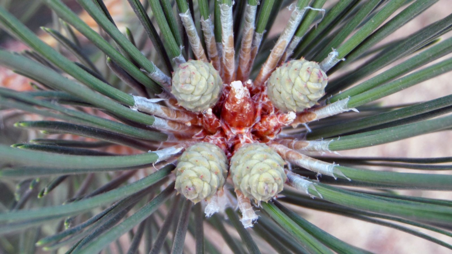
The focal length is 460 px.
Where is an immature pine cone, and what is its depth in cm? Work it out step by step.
Location: (296, 85)
Endpoints: (268, 97), (325, 73)
Size in pixels = √((325 − 268)² + (97 − 73)²) = 62 px
Physical size ≈ 1.1 cm
Distance = focal length × physical size / size in pixels = 460 × 1.1 / 62 = 8.2 cm
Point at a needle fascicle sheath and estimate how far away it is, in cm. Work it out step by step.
Location: (323, 112)
Endpoints: (292, 123), (355, 108)
Size in pixels = √((355 − 292)² + (123 − 108)²) = 65 px
Physical size ≈ 1.2 cm
Distance = focal length × physical size / size in pixels = 460 × 1.2 / 65 = 8.5 cm
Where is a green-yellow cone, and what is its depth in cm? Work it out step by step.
Location: (201, 172)
Endpoints: (187, 198), (214, 144)
Size in pixels = √((214 − 187)² + (198 − 144)²) = 60 px
Physical size ≈ 1.0 cm
Distance = focal length × physical size / size in pixels = 460 × 1.0 / 60 = 7.7 cm
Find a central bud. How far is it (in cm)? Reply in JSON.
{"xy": [238, 107], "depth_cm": 8.9}
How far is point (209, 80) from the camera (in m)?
0.081
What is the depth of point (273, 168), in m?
0.077
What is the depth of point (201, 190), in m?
0.077
